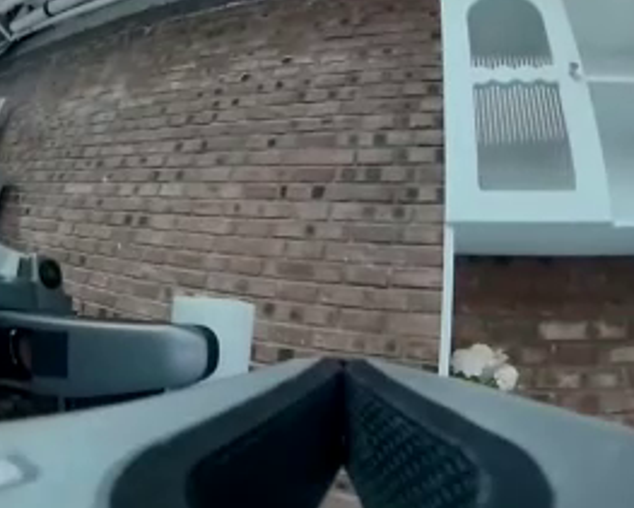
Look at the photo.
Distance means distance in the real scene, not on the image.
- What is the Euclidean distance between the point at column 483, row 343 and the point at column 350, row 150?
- About 0.682 m, straight-line.
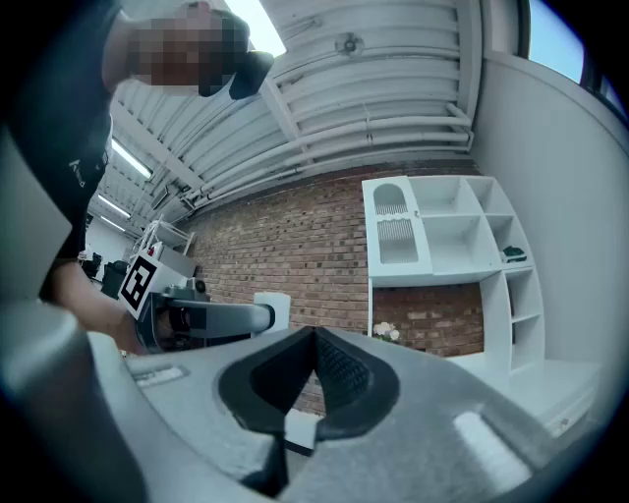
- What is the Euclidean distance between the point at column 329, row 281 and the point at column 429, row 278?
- About 0.669 m, straight-line.
